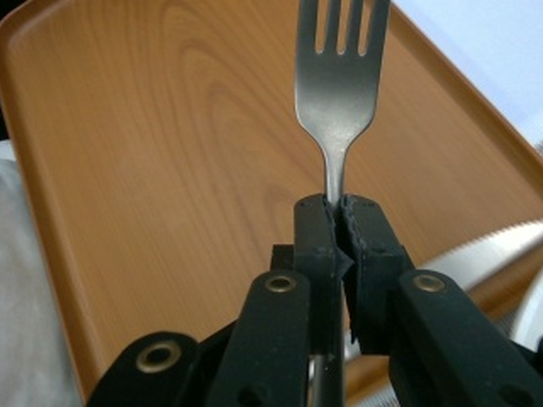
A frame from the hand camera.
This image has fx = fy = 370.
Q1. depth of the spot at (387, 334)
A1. Roughly 7.5 centimeters.

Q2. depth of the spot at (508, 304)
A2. Roughly 15.6 centimeters.

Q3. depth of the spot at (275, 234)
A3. Roughly 20.8 centimeters.

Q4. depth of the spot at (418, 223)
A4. Roughly 18.7 centimeters.

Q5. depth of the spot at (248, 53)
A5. Roughly 25.2 centimeters.

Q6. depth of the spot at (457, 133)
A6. Roughly 19.4 centimeters.

